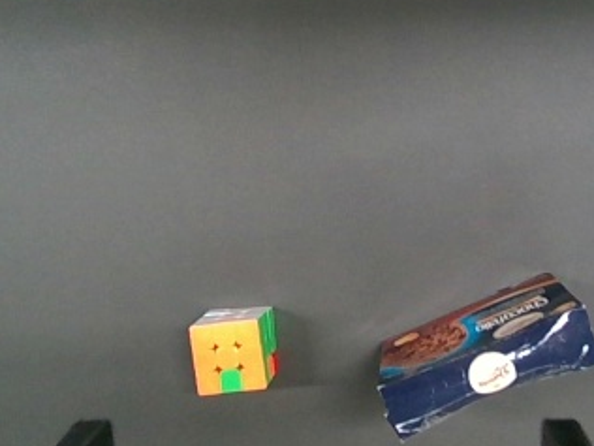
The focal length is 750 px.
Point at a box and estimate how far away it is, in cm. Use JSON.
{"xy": [521, 334], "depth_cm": 53.3}
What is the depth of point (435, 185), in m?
0.625
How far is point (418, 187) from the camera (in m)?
0.625
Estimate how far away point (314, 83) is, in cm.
62.2
